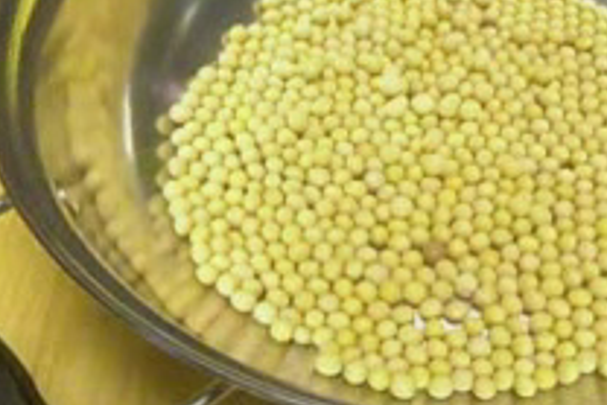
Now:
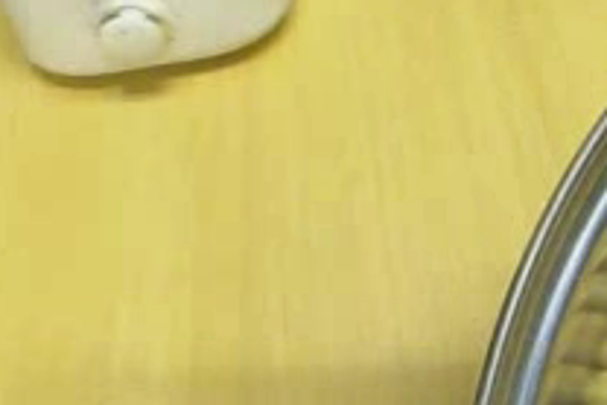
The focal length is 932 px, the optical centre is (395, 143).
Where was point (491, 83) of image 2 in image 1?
out of view
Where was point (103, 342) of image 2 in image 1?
hidden
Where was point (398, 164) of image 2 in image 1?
out of view
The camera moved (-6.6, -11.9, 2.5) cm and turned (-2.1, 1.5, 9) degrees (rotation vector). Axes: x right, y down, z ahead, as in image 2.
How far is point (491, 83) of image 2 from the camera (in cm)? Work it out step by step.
In image 1: out of view, so can't triangulate
Depth ~ 38.3 cm
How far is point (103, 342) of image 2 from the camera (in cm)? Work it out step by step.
In image 1: hidden, so can't triangulate
Depth ~ 30.5 cm
